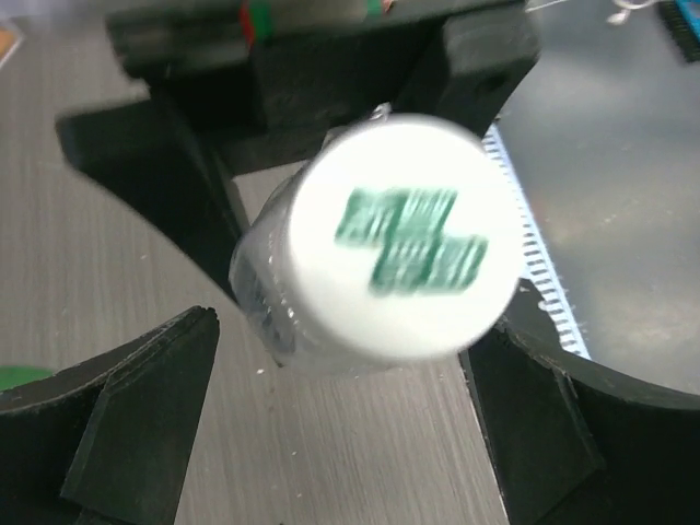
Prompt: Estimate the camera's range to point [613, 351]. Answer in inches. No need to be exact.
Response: 17 inches

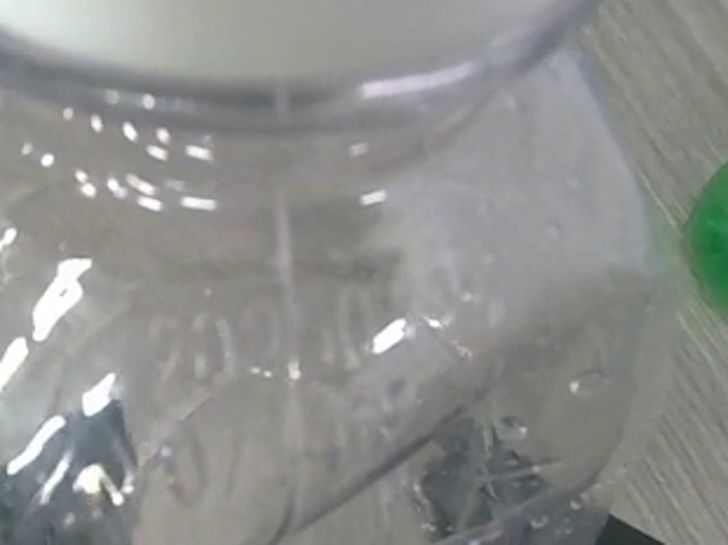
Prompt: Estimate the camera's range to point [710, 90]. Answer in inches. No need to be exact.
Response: 14 inches

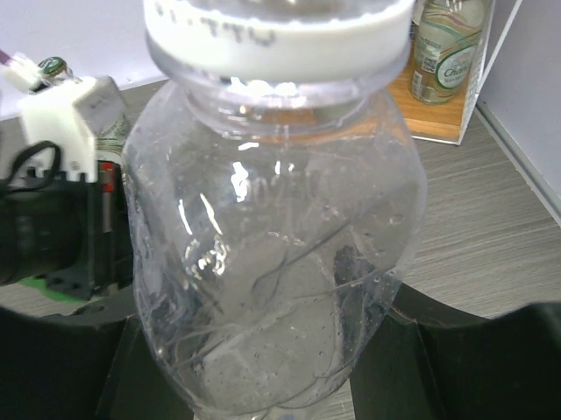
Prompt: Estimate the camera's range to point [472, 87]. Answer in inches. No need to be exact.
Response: 15 inches

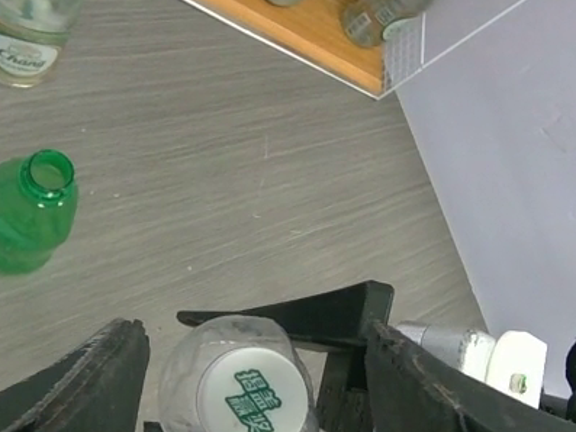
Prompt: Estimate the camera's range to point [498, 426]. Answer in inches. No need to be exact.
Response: 3 inches

